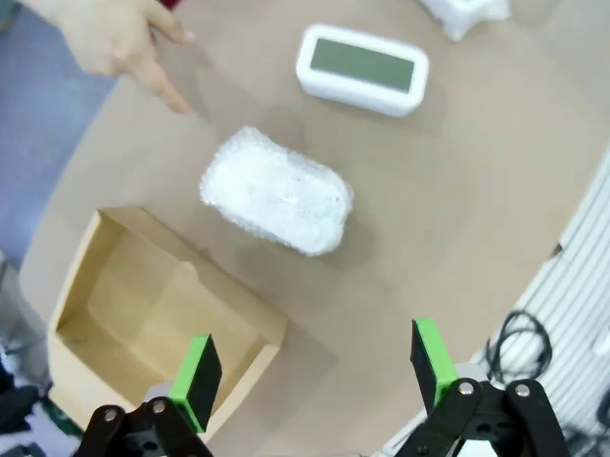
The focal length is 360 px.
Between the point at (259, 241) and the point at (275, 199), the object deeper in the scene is the point at (259, 241).
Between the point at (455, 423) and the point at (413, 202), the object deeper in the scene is the point at (413, 202).
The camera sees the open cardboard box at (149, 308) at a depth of 0.431 m.
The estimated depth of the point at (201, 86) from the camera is 0.406 m.
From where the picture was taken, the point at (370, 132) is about 0.397 m away.
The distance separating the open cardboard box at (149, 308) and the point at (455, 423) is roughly 0.435 m.
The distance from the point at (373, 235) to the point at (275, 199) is 0.129 m.
